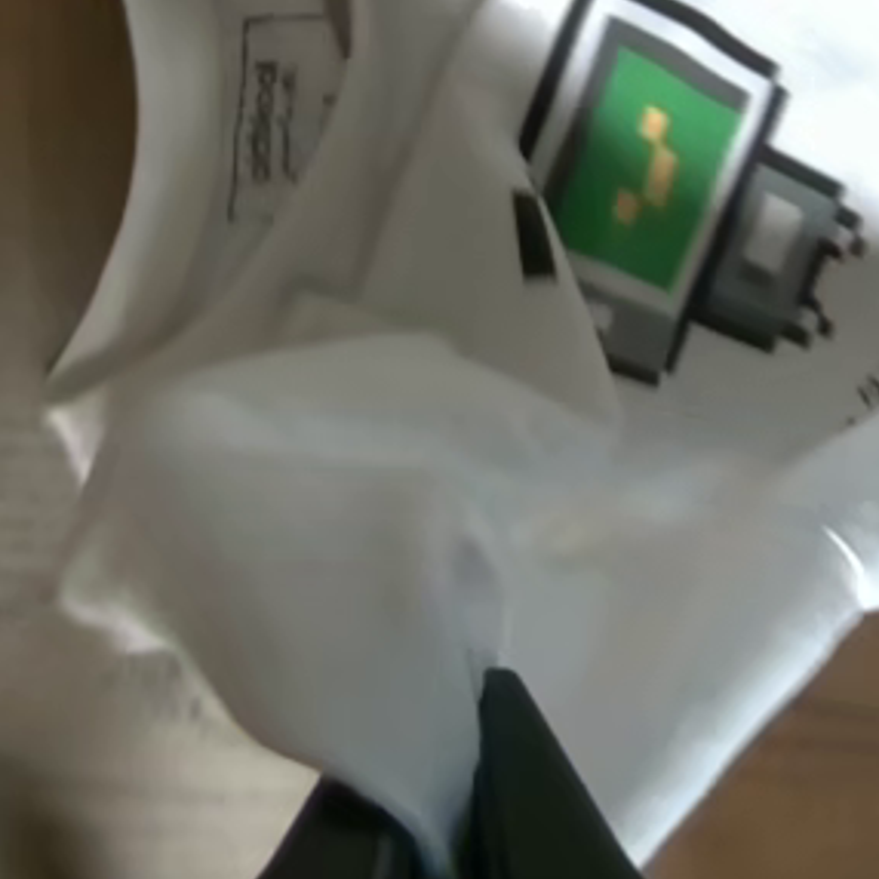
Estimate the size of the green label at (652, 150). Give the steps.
Physical span ≈ 6.1 cm
Edge pixels: (599, 263), (685, 82)
Span in the image = sqrt((685 - 599)^2 + (263 - 82)^2) = 200 px
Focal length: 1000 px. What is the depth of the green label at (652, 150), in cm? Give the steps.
Depth = focal length * physical span / span in the image = 1000 * 6.1 / 200 = 30.5 cm
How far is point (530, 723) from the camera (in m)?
0.08
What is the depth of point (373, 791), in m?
0.07
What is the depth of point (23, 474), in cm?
28.1
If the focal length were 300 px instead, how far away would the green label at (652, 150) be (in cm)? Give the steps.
Depth = focal length * physical span / span in the image = 300 * 6.1 / 200 = 9.2 cm
